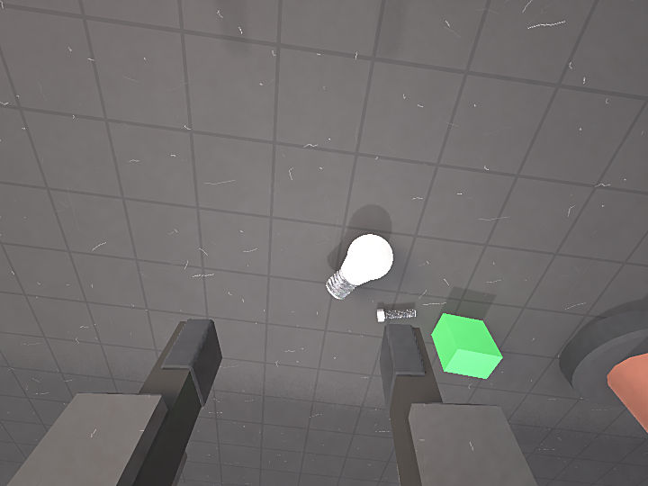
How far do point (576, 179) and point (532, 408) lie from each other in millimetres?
229

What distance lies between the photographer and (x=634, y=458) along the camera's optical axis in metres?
0.334

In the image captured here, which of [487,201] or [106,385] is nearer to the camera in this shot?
[487,201]

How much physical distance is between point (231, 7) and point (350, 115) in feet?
0.250

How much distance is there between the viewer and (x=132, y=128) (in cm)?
18.1

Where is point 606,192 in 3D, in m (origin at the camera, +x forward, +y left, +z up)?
(0.189, -0.170, 0.031)

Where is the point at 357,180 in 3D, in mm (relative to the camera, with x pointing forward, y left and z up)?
(191, -21, 38)

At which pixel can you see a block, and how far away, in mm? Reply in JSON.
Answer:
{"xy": [465, 346], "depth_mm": 215}

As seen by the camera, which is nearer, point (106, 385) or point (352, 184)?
point (352, 184)

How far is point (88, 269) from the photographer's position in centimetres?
23.4

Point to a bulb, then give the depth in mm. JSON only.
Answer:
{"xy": [361, 265], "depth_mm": 190}

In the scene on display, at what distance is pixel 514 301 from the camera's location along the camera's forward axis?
0.766 ft

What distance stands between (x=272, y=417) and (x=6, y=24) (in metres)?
0.349

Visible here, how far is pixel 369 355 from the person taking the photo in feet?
0.883

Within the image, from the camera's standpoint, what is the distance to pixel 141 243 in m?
0.221

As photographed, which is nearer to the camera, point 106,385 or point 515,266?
point 515,266

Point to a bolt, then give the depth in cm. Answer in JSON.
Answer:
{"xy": [394, 314], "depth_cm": 23.7}

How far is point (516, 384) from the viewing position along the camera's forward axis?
0.922 ft

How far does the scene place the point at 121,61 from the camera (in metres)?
0.164

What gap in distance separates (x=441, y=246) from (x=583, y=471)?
358 mm
